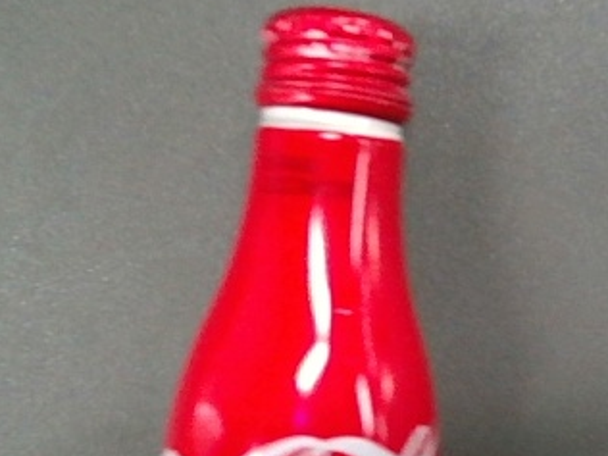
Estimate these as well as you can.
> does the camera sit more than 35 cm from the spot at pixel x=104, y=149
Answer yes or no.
no
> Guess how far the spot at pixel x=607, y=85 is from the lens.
16 cm
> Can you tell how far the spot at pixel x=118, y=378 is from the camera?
17 cm
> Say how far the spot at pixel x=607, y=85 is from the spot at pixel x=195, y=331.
11 cm
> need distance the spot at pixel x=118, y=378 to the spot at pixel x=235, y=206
5 cm
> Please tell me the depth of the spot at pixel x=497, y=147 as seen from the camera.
16 cm
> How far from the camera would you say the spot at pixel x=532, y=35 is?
16 cm
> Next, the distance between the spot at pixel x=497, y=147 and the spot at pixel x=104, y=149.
9 cm
